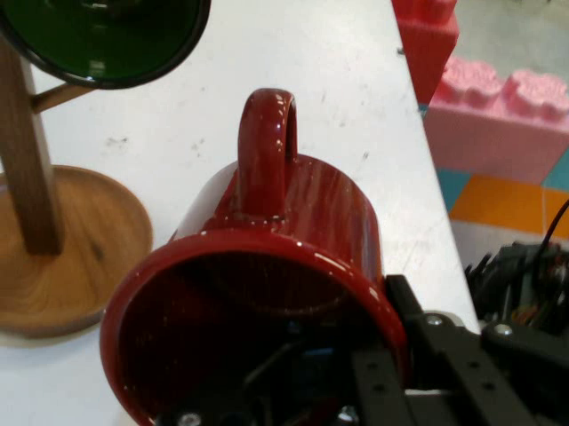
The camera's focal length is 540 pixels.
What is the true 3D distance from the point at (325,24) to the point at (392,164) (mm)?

266 millimeters

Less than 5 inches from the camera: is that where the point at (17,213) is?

No

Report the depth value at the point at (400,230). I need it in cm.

46.9 centimeters

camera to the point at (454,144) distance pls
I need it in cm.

110.1 centimeters

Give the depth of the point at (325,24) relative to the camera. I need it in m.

0.700 meters

